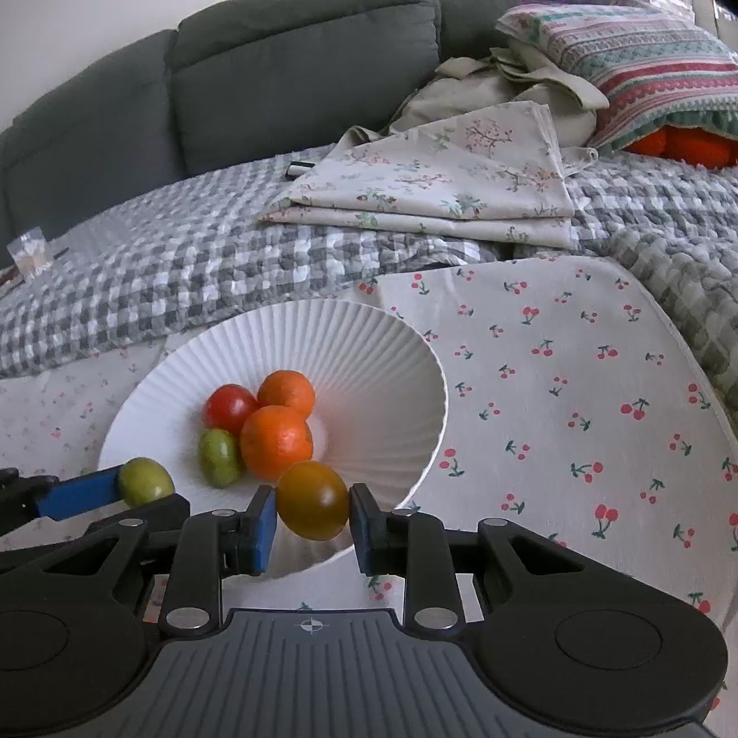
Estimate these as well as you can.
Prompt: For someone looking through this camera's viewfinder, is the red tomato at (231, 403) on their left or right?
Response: left

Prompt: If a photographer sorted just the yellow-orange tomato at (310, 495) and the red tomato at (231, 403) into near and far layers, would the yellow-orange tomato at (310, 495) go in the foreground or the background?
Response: the foreground

